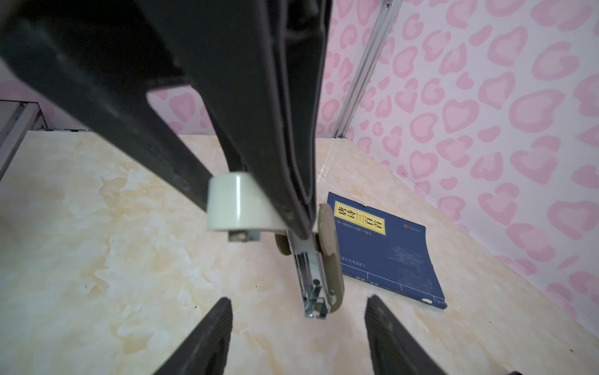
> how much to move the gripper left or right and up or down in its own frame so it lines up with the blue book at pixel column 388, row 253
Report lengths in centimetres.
14.3 cm to the right and 14.2 cm down
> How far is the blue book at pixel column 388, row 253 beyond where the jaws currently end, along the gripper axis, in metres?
~0.182 m
